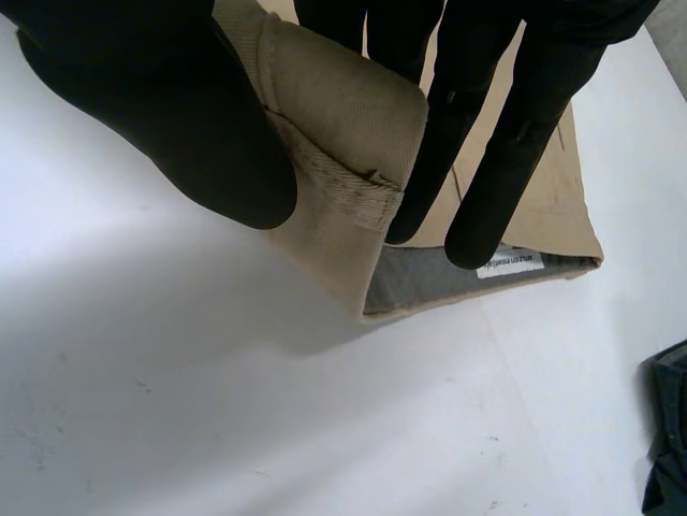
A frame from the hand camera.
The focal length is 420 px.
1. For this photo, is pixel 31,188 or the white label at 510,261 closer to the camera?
pixel 31,188
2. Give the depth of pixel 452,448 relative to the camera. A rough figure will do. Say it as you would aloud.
twenty-three centimetres
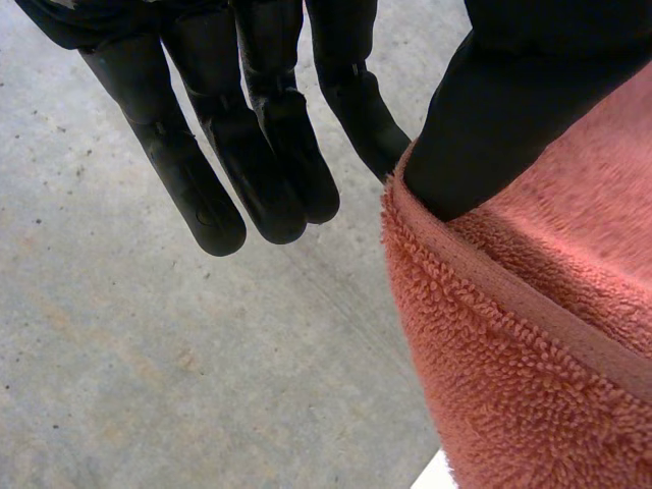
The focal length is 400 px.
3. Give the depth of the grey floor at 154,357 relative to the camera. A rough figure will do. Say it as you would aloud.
sixty-four centimetres
